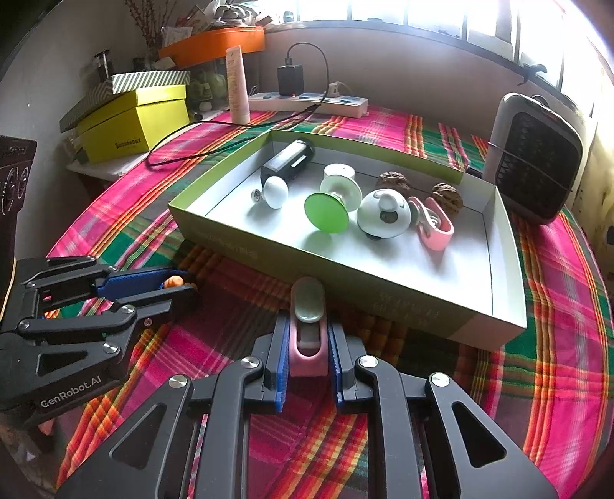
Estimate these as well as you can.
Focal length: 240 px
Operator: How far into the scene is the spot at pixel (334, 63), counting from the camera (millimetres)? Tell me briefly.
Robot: Roughly 427 mm from the viewpoint.
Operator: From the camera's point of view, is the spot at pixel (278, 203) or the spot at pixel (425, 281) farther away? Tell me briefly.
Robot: The spot at pixel (278, 203) is deeper.
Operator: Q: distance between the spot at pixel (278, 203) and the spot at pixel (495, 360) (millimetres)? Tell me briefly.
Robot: ~192 mm
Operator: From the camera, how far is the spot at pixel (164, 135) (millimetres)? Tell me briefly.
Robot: I'd estimate 357 mm.
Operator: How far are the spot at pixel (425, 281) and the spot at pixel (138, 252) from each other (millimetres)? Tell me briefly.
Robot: Roughly 228 mm in a straight line.
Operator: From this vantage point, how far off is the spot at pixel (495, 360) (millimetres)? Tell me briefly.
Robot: 100 mm or so.
